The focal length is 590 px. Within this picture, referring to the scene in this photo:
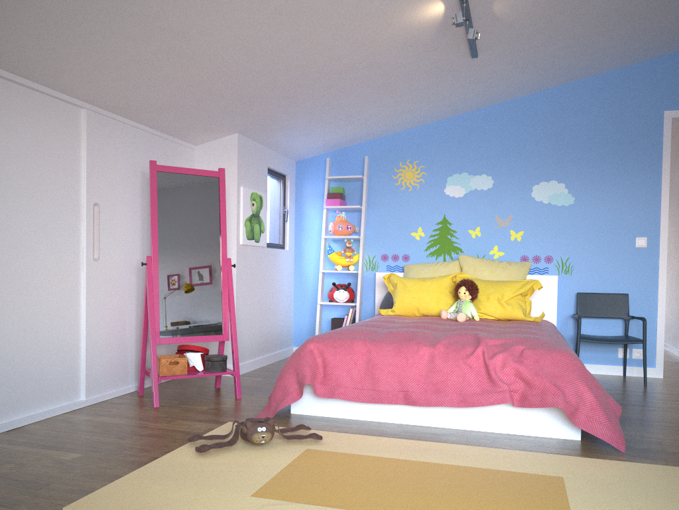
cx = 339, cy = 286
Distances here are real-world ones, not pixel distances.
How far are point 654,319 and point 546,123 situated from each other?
1826 millimetres

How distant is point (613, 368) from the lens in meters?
4.82

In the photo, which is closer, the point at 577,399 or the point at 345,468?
the point at 345,468

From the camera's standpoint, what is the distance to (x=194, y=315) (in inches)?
147

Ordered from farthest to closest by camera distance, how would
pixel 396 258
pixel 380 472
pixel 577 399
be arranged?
pixel 396 258, pixel 577 399, pixel 380 472

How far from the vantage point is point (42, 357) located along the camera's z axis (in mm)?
3159

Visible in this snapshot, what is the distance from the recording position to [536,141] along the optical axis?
195 inches

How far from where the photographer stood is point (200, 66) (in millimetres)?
3224

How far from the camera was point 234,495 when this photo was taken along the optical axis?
6.97ft

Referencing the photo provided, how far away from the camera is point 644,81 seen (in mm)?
4712

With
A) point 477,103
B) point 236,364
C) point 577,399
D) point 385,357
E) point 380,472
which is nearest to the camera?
point 380,472

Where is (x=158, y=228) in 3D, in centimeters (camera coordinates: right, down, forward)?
(-112, -36, 365)

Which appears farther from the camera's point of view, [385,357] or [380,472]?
[385,357]

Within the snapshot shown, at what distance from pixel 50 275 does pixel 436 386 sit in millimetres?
2163

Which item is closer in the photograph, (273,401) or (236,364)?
(273,401)

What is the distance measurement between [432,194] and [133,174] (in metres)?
2.58

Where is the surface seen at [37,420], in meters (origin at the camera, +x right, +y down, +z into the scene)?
(-1.59, 0.70, 3.09)

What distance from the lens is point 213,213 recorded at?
3846 millimetres

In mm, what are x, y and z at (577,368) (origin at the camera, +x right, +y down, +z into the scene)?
(1191, 405, 2941)

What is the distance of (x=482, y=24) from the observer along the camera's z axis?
11.3 feet

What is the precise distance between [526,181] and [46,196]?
145 inches

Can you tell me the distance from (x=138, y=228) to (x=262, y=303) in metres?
1.35

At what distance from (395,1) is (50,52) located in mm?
1688
